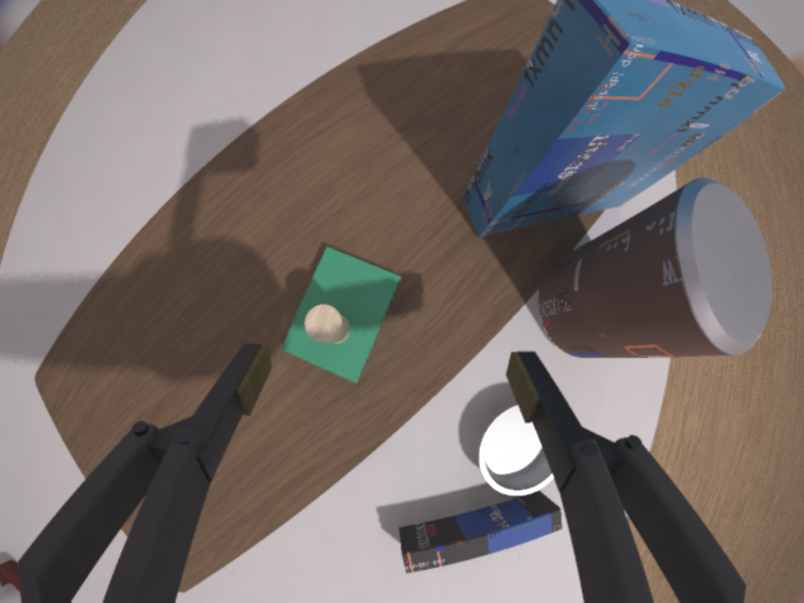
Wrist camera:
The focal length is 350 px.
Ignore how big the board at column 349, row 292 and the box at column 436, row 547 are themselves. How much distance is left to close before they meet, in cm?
9
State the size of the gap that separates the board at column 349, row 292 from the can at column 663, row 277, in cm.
8
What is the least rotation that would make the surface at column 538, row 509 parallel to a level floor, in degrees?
89
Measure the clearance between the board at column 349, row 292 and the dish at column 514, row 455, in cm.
7
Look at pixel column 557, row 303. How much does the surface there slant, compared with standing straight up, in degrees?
0
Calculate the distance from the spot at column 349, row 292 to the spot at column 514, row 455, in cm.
13
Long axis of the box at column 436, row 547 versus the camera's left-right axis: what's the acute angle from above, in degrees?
12
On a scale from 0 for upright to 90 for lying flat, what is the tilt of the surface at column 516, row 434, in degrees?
90
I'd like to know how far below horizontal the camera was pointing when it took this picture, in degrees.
81
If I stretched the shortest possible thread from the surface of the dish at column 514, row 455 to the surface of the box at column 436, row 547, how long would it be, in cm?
1
